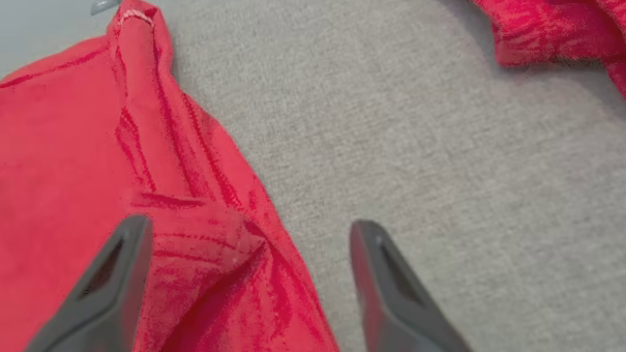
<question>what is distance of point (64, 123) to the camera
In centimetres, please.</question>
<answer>Around 23.9 centimetres.</answer>
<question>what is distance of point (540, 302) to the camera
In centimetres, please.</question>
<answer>Around 14.3 centimetres.</answer>
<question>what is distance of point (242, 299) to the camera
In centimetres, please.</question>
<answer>Around 15.5 centimetres.</answer>
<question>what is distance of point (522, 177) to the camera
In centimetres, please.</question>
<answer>Around 16.7 centimetres.</answer>
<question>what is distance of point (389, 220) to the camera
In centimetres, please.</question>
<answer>Around 16.7 centimetres.</answer>
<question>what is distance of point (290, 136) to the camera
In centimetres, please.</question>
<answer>Around 20.0 centimetres.</answer>
